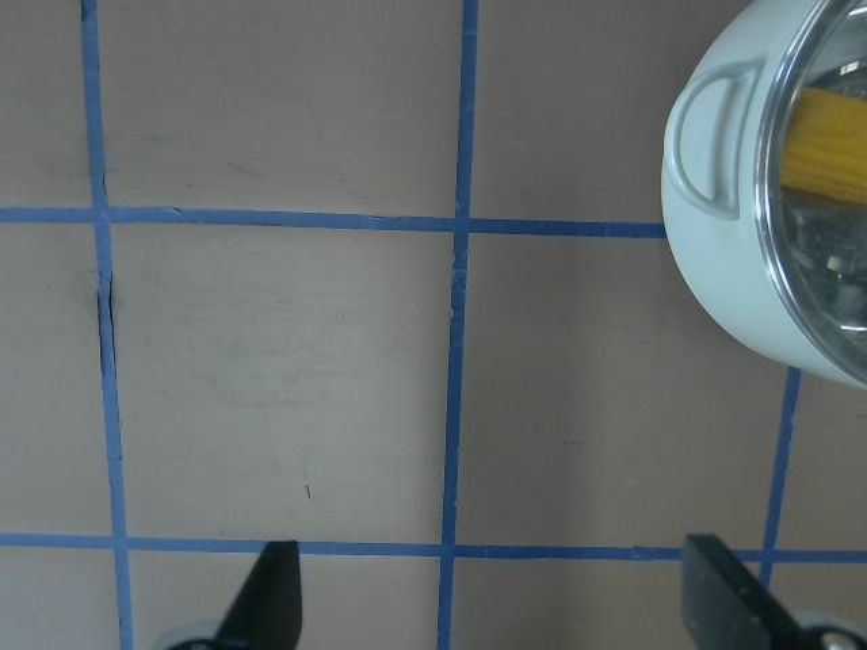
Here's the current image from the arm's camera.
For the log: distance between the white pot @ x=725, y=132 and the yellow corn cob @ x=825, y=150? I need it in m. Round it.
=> 0.07
